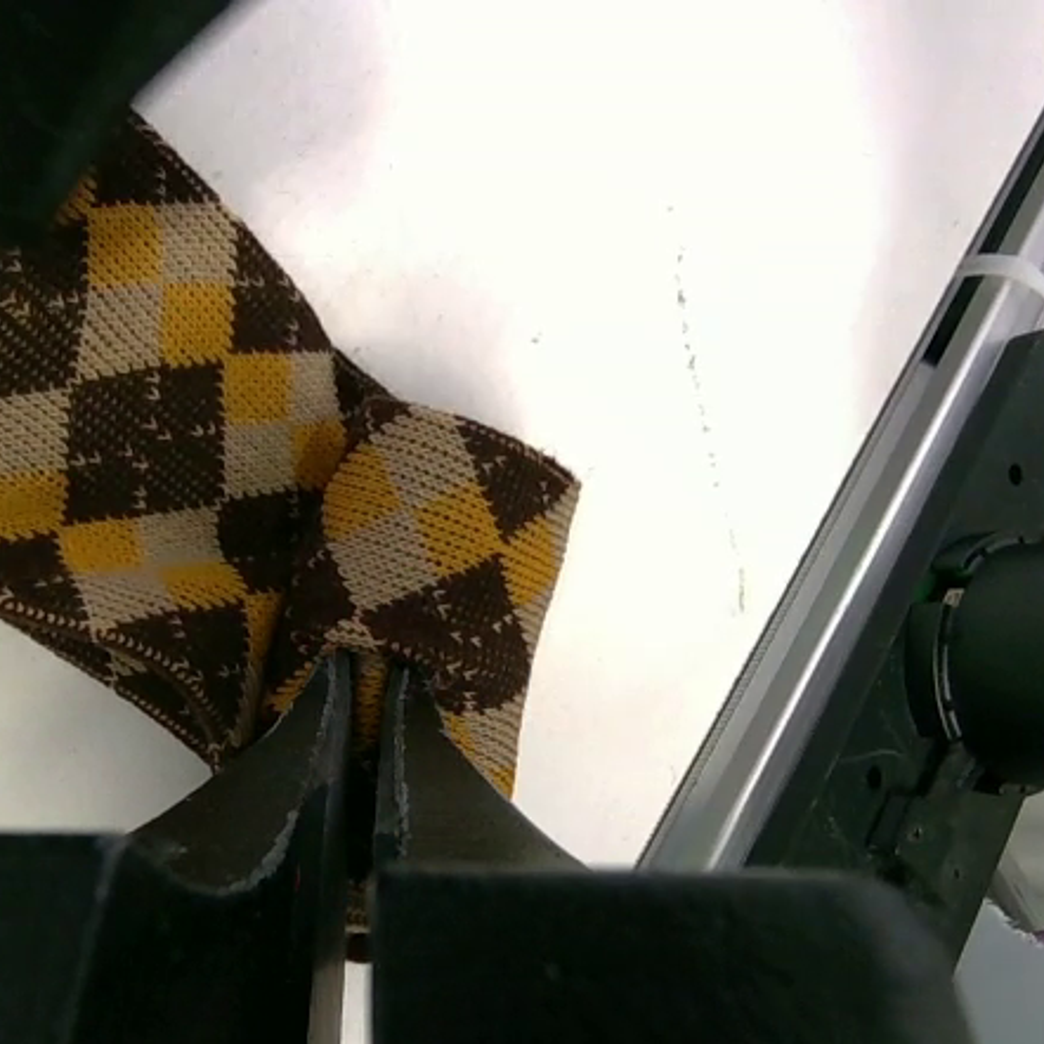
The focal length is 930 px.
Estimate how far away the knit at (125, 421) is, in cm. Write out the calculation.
Actual size ≈ 7.4 cm
Opposite edges: (5, 620), (242, 228)
Size in the image = √((242 - 5)² + (620 - 228)²) = 458 px
Depth = focal length · actual size / size in the image = 930 · 7.4 / 458 = 15.0 cm
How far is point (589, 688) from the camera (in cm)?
20.4
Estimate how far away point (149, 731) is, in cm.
16.3
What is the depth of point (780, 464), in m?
0.234
